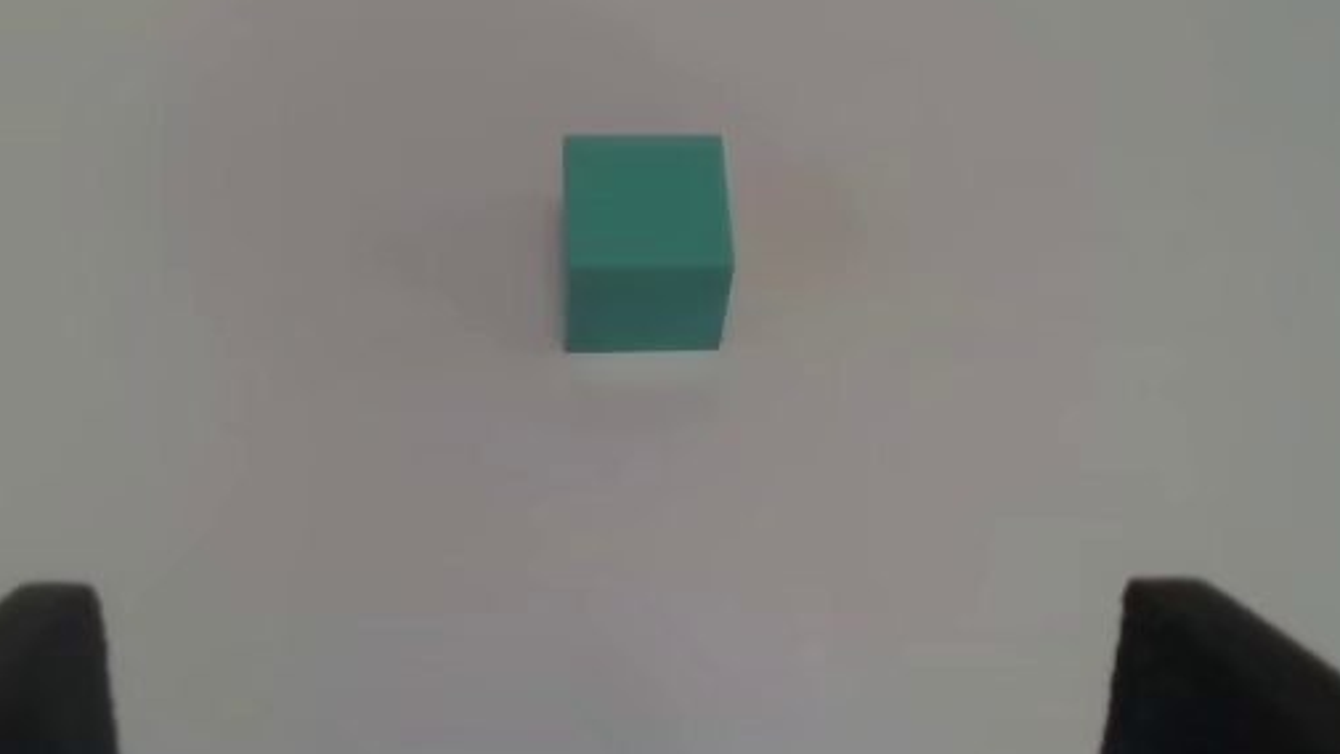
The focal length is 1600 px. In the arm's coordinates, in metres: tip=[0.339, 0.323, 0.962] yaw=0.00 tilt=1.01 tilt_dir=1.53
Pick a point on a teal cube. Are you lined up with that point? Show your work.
Teal cube: pixel (651, 250)
Going straight down, the gripper lands: below the picture
Error right in the picture ≈ 0.023 m
Error up in the picture ≈ 0.156 m
Picture right, in the arm's axes = (cos(yaw), sin(yaw)) = (cos(0.00), sin(0.00)) = (1.000, 0.000)
Picture up, in the arm's axes = (-sin(yaw), cos(yaw)) = (0.000, 1.000)
Move = error right * picture right + error up * picture up = 0.023 * (1.000, 0.000) + 0.156 * (0.000, 1.000) = (0.023, 0.156) m
Goal = tip + move = (0.339, 0.323) + (0.023, 0.156) = (0.362, 0.479) m
Distance to move = sqrt(0.023^2 + 0.156^2) = 0.158 m
Lined up (within 0.02 m)? 0.158 >= 0.02, so no
